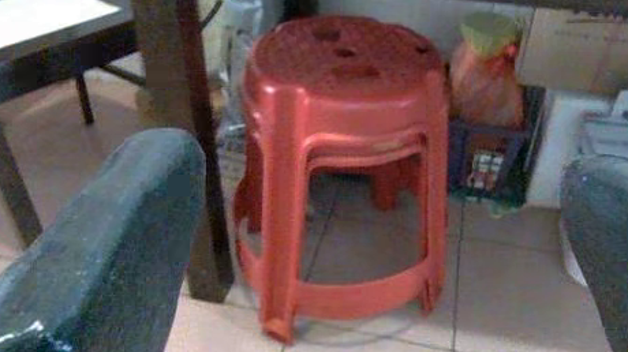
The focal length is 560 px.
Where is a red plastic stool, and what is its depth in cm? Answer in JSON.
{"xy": [344, 93], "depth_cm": 72.9}
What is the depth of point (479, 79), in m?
1.139
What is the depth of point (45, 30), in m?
0.958
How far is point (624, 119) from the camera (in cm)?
102.9
